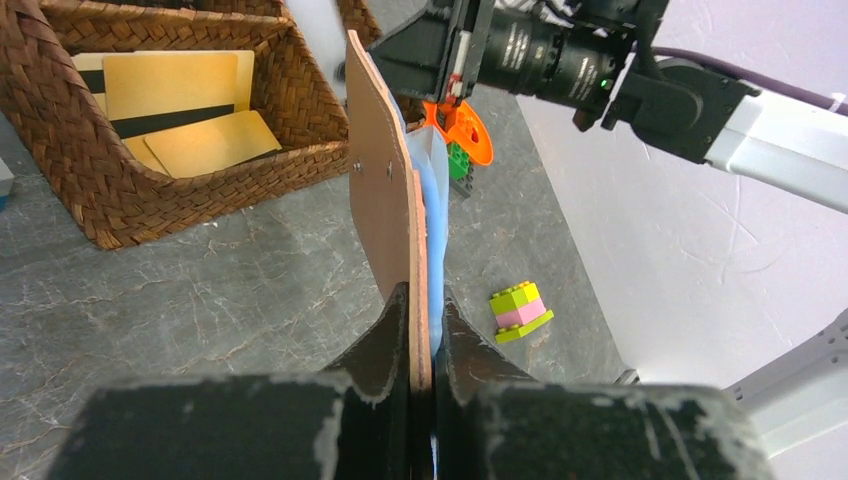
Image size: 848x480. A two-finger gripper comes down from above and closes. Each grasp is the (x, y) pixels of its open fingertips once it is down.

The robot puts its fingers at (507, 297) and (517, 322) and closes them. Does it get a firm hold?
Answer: No

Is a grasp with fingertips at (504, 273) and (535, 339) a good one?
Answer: Yes

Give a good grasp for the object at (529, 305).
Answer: [[501, 281], [523, 339]]

